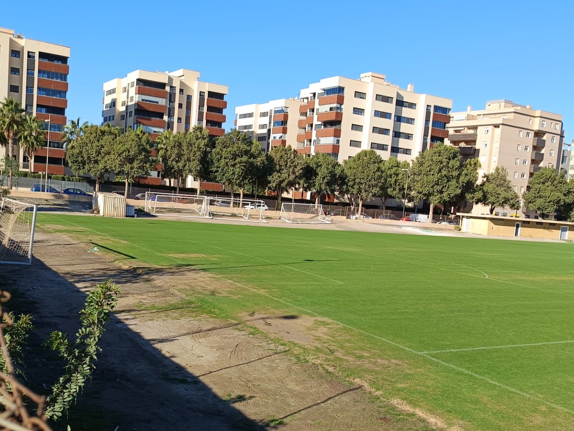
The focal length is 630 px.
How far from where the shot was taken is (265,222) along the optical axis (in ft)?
211

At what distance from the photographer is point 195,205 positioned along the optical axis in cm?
6883

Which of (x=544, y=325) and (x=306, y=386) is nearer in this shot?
(x=306, y=386)

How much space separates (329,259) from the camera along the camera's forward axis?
2890cm

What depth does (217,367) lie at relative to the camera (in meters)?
9.72

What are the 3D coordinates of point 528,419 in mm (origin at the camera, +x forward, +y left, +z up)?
(8471, -3355, -2834)

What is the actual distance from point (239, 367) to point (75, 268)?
34.7 feet

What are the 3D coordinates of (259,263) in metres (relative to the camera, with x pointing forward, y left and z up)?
(24.68, 1.06, -1.90)

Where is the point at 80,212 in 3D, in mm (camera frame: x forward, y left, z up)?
(53307, 17277, 206)

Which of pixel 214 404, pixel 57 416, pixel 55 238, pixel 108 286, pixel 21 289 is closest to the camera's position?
pixel 57 416

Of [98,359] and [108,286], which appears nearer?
[108,286]

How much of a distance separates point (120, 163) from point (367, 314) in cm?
6560

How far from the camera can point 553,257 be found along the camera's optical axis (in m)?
44.5

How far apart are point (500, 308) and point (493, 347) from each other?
570 cm

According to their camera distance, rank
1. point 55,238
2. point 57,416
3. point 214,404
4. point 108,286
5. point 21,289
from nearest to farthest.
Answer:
point 57,416, point 108,286, point 214,404, point 21,289, point 55,238

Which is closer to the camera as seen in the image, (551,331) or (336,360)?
(336,360)

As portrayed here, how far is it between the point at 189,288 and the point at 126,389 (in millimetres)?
8545

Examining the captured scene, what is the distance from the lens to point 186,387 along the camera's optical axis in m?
8.59

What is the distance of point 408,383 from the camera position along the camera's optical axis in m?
9.66

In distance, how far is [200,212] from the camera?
6656cm

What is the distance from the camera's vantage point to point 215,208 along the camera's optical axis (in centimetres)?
7158

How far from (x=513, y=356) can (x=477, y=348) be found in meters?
0.72

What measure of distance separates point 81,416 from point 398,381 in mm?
4919
